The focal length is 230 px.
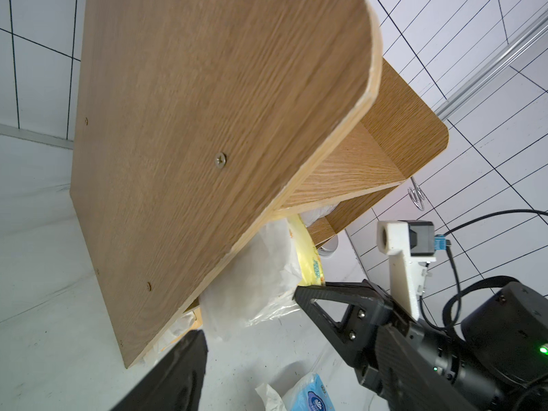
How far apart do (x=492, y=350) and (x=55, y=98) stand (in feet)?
1.984

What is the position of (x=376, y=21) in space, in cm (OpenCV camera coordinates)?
(3.2, -5.4, 7.1)

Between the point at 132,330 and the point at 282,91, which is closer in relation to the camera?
the point at 282,91

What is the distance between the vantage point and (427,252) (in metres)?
0.181

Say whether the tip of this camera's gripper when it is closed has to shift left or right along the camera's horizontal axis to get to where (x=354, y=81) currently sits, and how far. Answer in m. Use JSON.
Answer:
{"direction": "right", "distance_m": 0.022}

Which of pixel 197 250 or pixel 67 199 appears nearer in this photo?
pixel 197 250

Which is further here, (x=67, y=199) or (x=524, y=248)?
(x=524, y=248)

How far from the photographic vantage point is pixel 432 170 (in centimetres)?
68.7

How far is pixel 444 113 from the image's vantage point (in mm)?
671

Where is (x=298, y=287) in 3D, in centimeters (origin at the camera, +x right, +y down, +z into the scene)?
(2.1, 6.2, 18.5)

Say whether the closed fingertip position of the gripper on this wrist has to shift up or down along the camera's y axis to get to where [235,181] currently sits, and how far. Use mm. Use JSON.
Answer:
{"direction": "up", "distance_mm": 62}

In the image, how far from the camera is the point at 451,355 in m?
0.175

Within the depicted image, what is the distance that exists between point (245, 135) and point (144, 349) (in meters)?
0.247

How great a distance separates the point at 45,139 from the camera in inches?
15.68

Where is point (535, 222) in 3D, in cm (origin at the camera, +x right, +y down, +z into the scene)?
(60.4, 3.6, 50.7)

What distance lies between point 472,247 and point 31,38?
0.946 metres

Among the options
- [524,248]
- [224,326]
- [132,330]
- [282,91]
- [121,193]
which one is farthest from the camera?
[524,248]

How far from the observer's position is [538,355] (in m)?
0.141

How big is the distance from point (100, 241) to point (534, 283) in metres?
0.837

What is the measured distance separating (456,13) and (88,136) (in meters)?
0.694

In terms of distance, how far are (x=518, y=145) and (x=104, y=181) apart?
2.778 ft

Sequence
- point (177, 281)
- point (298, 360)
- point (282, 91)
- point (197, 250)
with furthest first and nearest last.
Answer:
1. point (298, 360)
2. point (177, 281)
3. point (197, 250)
4. point (282, 91)

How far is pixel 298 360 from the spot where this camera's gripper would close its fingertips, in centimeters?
40.8

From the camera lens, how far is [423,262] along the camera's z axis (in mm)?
182

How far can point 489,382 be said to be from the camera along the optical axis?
0.162m

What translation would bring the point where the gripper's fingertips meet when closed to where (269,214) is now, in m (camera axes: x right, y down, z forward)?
(-0.006, -0.046, 0.020)

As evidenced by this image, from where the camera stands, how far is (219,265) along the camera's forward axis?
0.144 meters
